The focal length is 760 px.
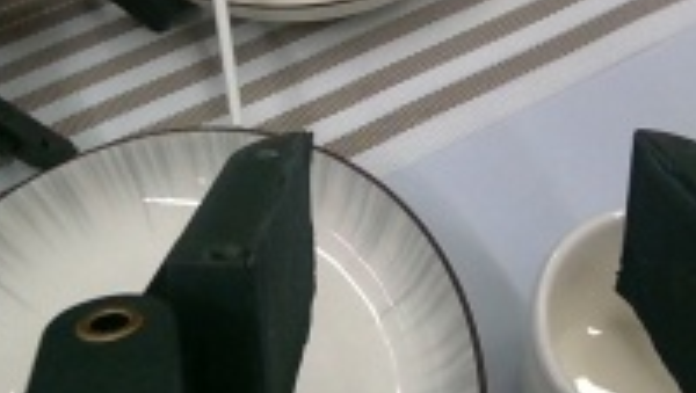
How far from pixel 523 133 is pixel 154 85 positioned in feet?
0.51

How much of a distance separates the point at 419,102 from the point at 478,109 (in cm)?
2.4

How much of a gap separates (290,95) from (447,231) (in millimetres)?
89

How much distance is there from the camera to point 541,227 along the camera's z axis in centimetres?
26.4

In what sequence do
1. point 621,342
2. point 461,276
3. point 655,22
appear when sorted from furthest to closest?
point 655,22, point 461,276, point 621,342

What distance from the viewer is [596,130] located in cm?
28.2

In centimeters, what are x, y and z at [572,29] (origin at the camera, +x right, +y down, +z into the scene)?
(9.6, -7.1, 31.0)

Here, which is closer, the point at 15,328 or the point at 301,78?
the point at 15,328

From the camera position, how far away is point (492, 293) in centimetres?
25.4

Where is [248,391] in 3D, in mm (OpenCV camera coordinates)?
(-9, 19, 76)

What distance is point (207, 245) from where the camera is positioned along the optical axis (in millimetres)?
75

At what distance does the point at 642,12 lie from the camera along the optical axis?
0.31 metres

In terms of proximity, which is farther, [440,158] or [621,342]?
[440,158]

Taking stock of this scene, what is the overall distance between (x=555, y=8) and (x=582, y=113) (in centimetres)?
5.7

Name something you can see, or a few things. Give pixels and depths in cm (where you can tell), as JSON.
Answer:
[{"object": "small white cup", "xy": [596, 384]}, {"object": "large plate", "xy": [22, 304], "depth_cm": 25.4}]

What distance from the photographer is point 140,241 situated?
0.861ft

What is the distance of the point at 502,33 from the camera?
12.37 inches

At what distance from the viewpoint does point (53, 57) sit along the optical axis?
13.36 inches
